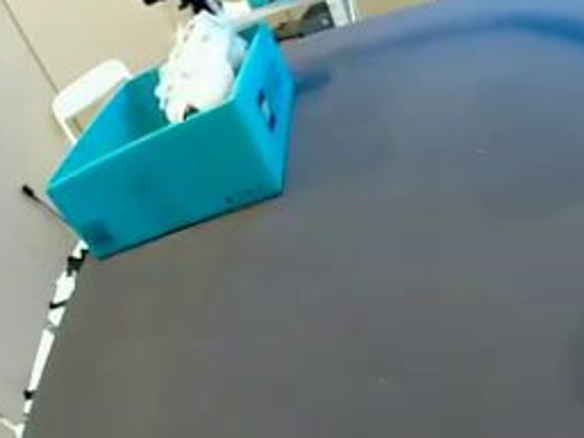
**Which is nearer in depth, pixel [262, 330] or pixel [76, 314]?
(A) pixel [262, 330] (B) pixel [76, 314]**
(A) pixel [262, 330]

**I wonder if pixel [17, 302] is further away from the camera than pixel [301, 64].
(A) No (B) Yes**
(B) Yes

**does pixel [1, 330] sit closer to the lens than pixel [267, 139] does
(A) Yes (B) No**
(B) No

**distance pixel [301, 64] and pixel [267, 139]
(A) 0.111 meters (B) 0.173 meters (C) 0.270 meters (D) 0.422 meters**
(D) 0.422 meters

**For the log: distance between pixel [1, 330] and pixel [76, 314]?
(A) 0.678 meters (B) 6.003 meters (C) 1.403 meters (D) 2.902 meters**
(C) 1.403 meters

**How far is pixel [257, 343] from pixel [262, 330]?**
0.015 meters

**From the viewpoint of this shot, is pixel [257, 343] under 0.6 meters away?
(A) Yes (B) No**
(A) Yes

